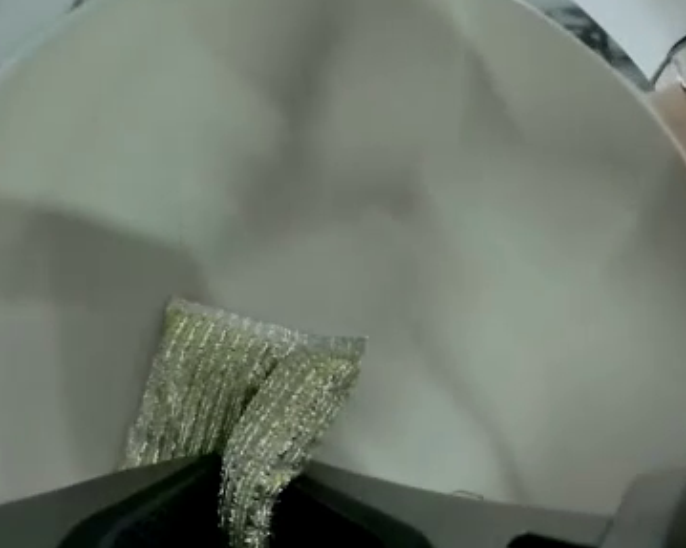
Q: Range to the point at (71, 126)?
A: 6.5 cm.
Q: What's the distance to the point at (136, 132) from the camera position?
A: 7.9 cm.
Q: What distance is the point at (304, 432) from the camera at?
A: 8.0 cm.
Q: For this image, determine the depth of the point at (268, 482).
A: 7.0 cm.
